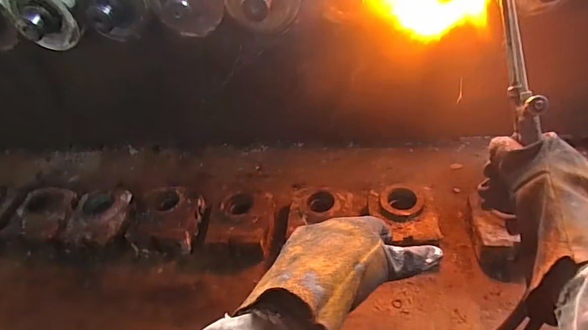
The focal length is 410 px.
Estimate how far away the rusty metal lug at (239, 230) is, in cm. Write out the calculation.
Edges: (239, 190), (239, 261)
Actual size ≈ 17.5 cm
Apparent size = 261 − 190 = 71 px
Distance = focal length × actual size / apparent size = 410 × 17.5 / 71 = 101.1 cm
